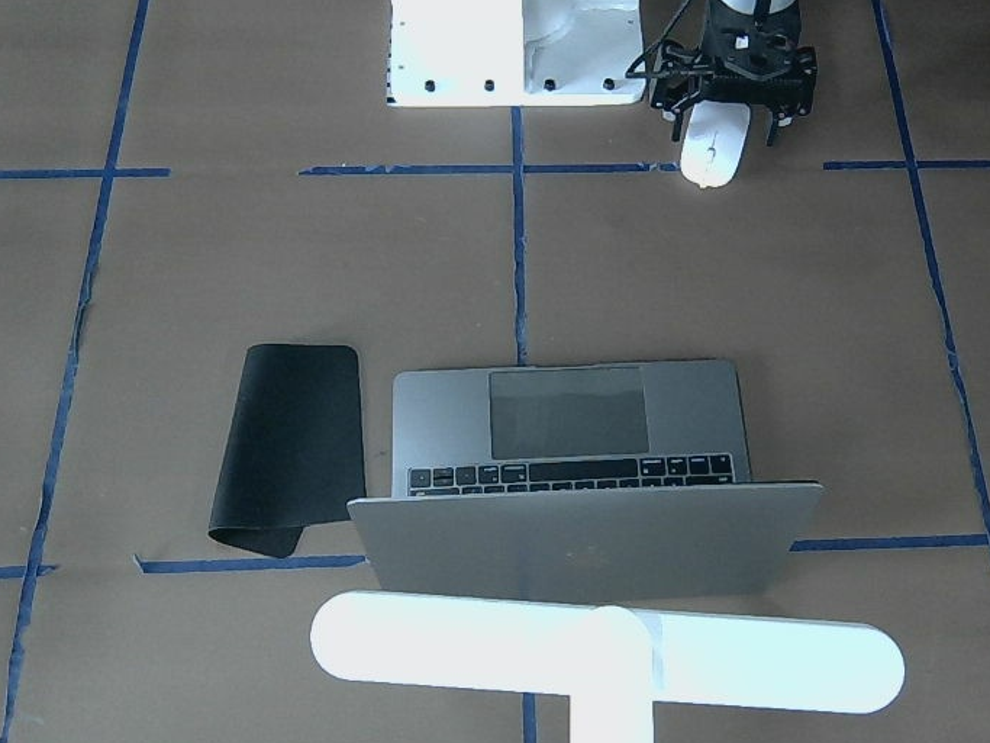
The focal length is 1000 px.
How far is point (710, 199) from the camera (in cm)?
100.1
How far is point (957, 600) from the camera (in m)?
0.839
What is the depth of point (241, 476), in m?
0.839
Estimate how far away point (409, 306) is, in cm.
92.6
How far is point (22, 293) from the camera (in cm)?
91.8
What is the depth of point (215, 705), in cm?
77.8
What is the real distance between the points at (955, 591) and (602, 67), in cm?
62.2
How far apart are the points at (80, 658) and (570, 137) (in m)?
0.651
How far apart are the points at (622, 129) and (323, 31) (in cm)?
34.0
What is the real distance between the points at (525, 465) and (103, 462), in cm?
35.9
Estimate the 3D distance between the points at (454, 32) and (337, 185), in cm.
21.9
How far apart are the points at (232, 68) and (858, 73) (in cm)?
65.5
